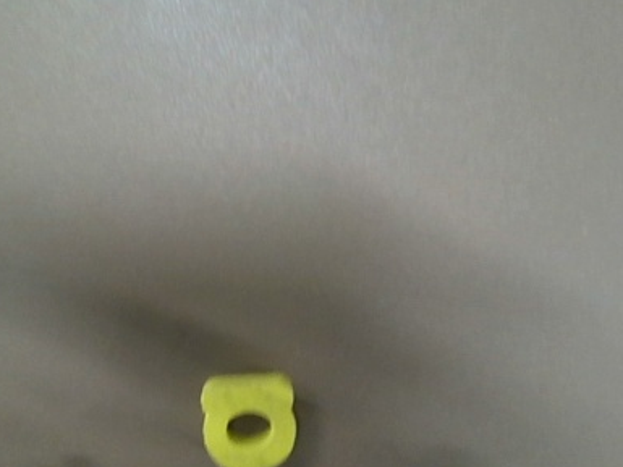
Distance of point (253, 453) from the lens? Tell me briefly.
The camera is separated from point (253, 453) by 16.4 centimetres.
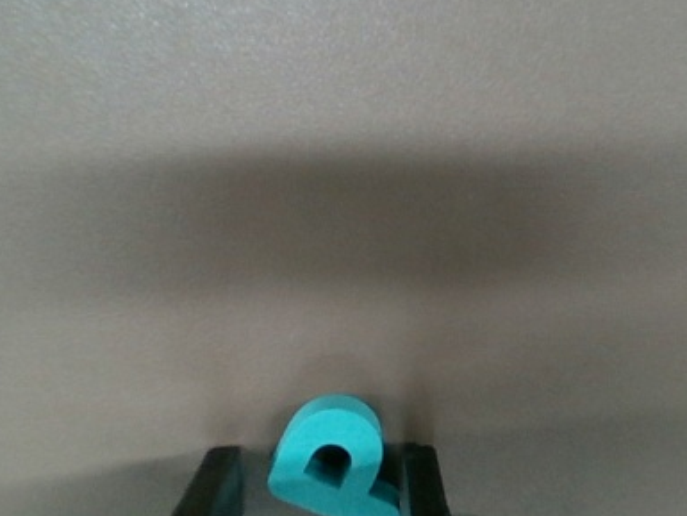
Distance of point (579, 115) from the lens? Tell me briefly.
The camera is separated from point (579, 115) by 14.0 centimetres.
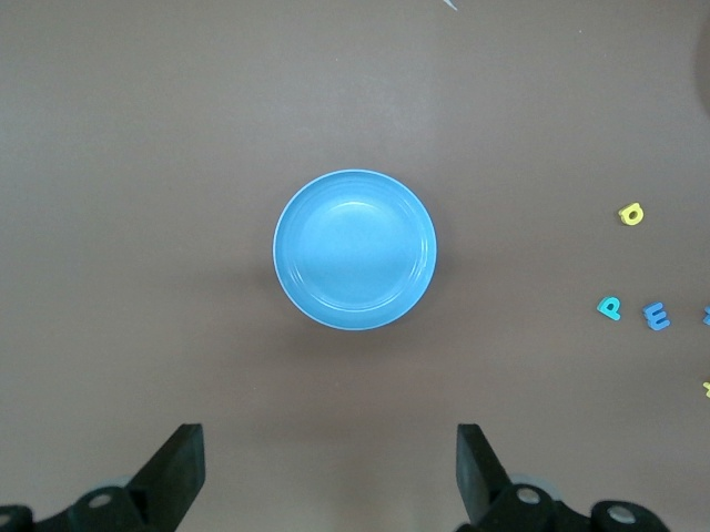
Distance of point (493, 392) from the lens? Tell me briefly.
The camera is separated from point (493, 392) by 58.9 centimetres.
